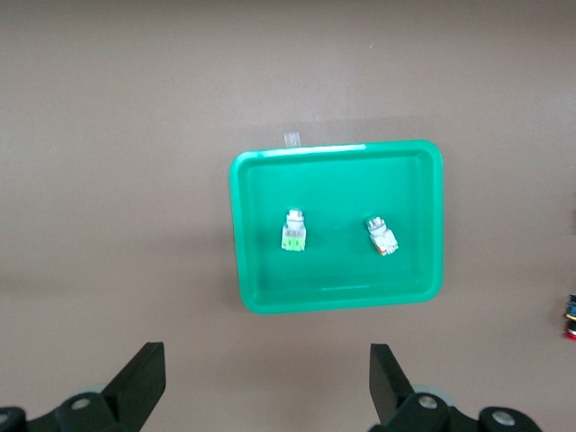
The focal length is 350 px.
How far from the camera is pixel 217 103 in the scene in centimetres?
54.4

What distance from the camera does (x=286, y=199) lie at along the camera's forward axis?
1.870ft

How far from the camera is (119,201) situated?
0.563 metres

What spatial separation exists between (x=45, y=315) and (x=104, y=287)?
0.115 metres

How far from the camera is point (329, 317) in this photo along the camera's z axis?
0.604 metres

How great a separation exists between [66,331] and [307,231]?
44.8 cm

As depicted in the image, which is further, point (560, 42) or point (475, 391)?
point (475, 391)

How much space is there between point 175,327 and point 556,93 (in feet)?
2.423

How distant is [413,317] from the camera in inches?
23.94

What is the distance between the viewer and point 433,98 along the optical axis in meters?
0.552

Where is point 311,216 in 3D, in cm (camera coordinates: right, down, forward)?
(3.5, -0.6, 57.5)

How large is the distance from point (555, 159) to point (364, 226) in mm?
336

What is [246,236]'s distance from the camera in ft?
1.826

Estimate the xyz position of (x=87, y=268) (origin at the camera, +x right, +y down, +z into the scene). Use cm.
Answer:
(-33.9, 8.1, 57.8)

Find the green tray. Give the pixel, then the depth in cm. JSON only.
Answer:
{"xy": [337, 149], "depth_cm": 53.9}

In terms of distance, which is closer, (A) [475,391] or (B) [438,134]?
(B) [438,134]

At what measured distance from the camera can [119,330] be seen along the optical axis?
0.596 m

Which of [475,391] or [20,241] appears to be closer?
[20,241]
